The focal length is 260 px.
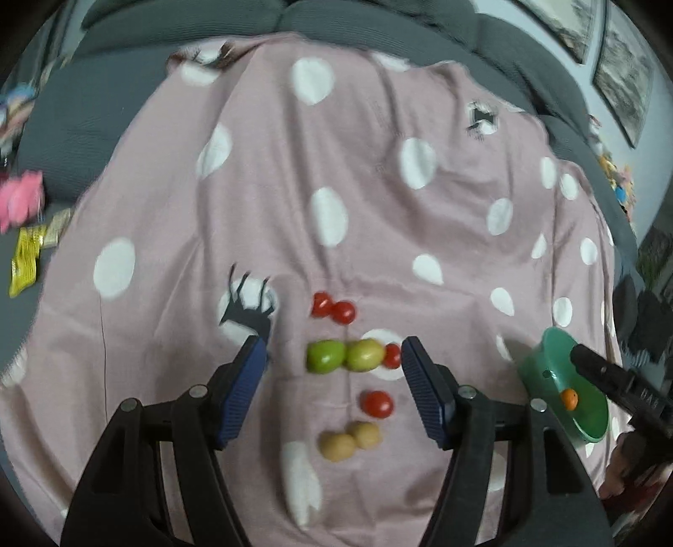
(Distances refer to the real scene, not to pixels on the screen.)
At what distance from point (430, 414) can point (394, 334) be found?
0.250m

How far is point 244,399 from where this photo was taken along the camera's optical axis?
8.4cm

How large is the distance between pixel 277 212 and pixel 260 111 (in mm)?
142

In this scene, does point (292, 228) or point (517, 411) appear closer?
point (517, 411)

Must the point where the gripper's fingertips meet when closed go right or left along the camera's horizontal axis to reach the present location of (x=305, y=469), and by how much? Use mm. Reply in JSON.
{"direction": "left", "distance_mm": 23}

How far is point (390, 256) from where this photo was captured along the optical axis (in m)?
0.374

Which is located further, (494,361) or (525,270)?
(525,270)

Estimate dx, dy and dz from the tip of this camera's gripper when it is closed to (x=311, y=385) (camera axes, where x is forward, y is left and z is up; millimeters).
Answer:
(103, 24, -71)

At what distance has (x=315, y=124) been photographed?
301mm

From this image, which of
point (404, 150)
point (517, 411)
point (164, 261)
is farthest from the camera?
point (404, 150)

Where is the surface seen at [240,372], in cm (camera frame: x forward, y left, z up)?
(8.5, 3.5, -3.5)

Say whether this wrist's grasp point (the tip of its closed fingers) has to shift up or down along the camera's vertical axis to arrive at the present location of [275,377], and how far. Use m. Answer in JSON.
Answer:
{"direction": "down", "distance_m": 0.060}

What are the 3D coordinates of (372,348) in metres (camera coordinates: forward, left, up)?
(0.255, -0.037, -0.074)

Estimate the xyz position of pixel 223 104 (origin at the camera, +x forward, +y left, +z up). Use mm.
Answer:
(257, 147, 221)

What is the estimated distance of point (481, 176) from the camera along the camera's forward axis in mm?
353

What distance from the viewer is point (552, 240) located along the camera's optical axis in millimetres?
468

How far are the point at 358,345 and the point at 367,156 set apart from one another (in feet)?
0.824

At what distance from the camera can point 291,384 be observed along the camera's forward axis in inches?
7.74

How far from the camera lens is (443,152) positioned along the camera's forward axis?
33.2 cm

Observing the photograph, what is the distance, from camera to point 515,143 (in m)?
0.346

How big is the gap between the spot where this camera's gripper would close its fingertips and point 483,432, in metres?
0.088

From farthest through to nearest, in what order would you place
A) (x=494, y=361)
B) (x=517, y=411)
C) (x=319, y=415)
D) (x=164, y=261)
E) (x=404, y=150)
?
(x=404, y=150)
(x=494, y=361)
(x=164, y=261)
(x=319, y=415)
(x=517, y=411)

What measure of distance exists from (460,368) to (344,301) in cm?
17.7

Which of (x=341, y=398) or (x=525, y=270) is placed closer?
(x=341, y=398)

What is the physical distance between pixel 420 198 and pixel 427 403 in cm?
33.6

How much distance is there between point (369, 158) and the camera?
13.17 inches

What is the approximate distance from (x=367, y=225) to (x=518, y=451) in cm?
33.9
